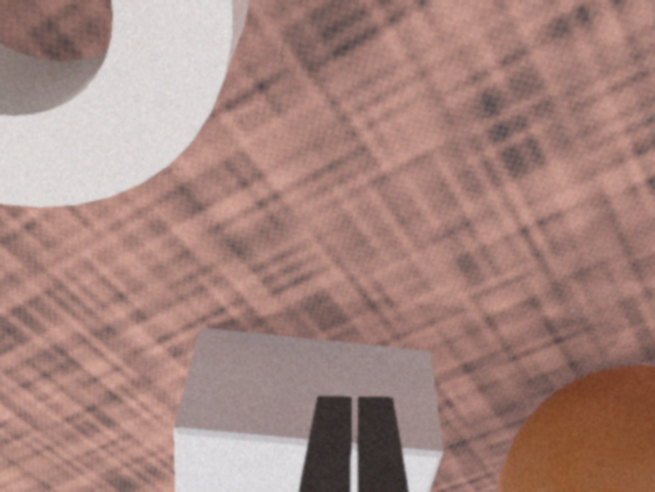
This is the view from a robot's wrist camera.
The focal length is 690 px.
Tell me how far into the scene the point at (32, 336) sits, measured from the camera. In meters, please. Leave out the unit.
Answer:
0.14
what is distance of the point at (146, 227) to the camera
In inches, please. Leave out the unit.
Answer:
5
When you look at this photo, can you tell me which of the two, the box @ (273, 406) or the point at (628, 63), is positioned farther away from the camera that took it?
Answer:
box @ (273, 406)
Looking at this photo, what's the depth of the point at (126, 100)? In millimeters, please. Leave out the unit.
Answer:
89
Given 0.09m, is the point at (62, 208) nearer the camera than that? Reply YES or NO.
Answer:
NO.
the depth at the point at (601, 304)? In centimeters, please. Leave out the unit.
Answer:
13
